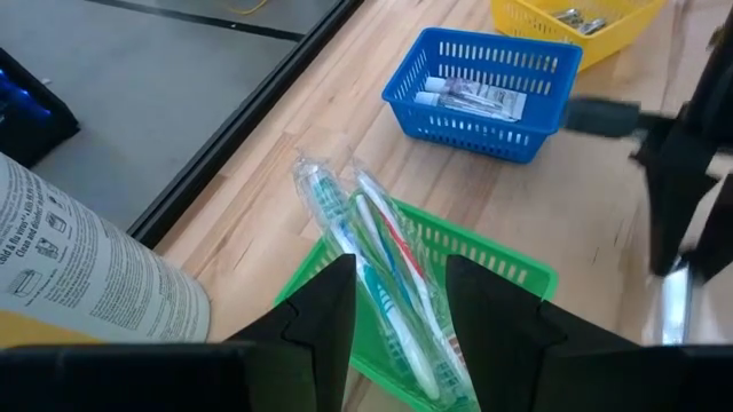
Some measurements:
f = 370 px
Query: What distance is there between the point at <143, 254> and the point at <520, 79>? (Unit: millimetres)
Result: 367 millimetres
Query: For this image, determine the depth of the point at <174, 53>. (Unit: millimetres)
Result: 2177 millimetres
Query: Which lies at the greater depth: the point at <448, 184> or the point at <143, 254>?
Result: the point at <448, 184>
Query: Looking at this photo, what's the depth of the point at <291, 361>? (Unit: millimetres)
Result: 51 millimetres
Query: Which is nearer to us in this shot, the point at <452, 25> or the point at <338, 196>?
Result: the point at <338, 196>
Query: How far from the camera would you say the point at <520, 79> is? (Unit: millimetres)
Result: 371 millimetres
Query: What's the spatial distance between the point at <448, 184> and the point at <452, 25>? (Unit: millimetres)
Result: 250 millimetres
